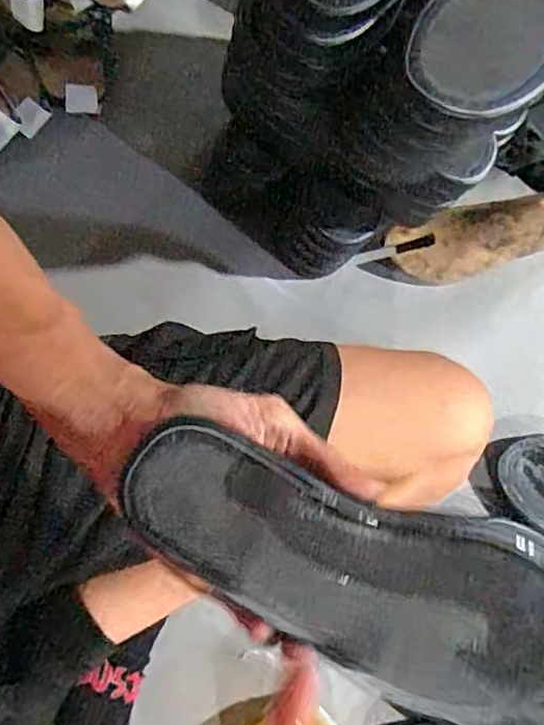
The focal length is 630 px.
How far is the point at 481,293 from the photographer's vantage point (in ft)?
2.337

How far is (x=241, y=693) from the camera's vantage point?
585mm

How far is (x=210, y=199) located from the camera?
718mm

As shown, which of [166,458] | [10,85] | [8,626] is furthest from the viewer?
[10,85]

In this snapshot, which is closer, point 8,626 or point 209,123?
point 8,626

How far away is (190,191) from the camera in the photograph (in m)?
0.716

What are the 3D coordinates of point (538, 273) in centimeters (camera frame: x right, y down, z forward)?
(29.9, -10.3, 71.6)

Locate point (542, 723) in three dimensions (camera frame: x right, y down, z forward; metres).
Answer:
(0.240, 0.320, 0.594)

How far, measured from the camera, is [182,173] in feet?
2.344

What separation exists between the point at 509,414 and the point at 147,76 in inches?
21.81

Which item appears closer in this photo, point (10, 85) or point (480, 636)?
point (480, 636)

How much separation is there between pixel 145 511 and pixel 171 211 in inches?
19.16

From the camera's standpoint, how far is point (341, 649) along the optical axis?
0.311m

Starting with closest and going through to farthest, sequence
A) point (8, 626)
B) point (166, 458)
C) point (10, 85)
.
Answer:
point (166, 458)
point (8, 626)
point (10, 85)

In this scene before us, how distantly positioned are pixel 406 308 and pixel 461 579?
17.24 inches

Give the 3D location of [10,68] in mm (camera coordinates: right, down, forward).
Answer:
(-288, -325, 657)

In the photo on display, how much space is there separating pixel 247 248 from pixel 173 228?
8.9 cm

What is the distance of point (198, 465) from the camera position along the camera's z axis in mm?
296

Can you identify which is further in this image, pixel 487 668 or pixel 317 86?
pixel 317 86

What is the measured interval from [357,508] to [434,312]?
450mm

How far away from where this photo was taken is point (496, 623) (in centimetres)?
31.8

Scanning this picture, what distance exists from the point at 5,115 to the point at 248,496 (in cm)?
57.0

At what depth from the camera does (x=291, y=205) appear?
69.5cm
